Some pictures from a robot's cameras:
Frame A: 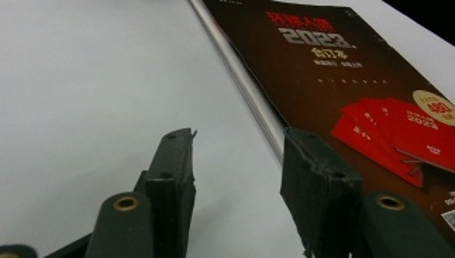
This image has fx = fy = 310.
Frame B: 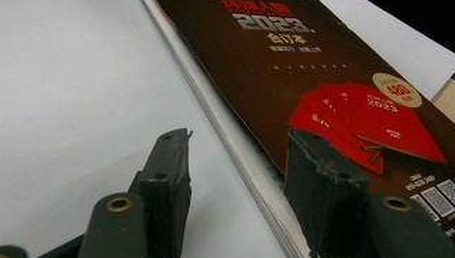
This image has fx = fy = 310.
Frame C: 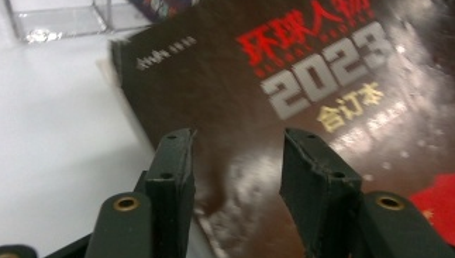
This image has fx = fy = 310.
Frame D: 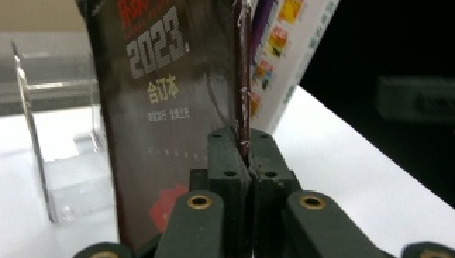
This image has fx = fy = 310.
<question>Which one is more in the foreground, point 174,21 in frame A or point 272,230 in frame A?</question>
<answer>Point 272,230 in frame A</answer>
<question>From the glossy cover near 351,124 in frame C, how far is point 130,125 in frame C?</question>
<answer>0.16 m</answer>
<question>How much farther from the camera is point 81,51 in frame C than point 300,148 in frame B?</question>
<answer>0.18 m</answer>
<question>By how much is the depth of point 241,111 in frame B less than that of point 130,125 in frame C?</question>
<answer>0.06 m</answer>
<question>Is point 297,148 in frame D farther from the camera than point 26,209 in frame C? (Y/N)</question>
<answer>Y</answer>
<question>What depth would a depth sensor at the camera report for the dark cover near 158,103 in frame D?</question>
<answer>0.19 m</answer>
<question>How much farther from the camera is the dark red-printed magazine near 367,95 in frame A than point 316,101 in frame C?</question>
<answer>0.08 m</answer>
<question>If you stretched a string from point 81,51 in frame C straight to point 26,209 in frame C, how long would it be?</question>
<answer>0.16 m</answer>
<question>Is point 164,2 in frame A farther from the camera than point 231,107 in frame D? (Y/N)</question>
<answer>Y</answer>
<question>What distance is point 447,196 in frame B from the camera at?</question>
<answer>0.19 m</answer>
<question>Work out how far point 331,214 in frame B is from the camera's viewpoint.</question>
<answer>0.07 m</answer>
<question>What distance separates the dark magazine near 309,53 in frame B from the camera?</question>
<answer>0.26 m</answer>
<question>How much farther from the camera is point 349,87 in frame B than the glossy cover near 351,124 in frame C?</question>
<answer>0.07 m</answer>
